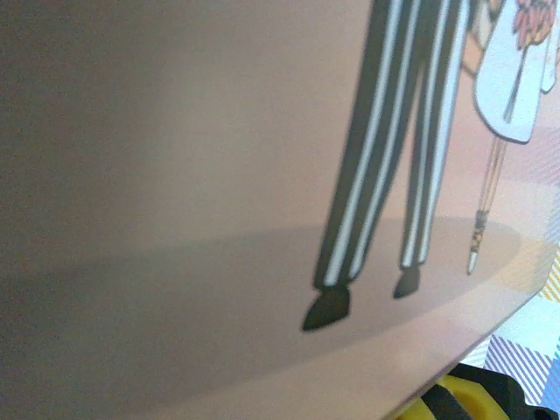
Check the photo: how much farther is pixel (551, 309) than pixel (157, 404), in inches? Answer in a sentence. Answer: My estimate is 19.9 inches.
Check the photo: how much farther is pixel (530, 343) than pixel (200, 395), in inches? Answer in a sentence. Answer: My estimate is 20.6 inches.
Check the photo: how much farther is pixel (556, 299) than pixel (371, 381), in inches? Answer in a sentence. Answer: My estimate is 18.9 inches.
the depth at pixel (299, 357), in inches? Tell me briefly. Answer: Depth: 1.2 inches.
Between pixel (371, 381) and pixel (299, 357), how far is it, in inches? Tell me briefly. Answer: Looks like 0.9 inches.
